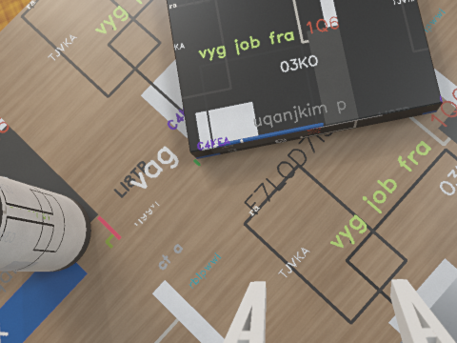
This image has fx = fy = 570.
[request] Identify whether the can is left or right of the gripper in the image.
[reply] Left.
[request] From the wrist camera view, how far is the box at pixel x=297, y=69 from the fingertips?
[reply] 0.269 m.
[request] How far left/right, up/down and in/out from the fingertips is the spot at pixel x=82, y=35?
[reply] Left: 0.159 m, then up: 0.000 m, then forward: 0.320 m.
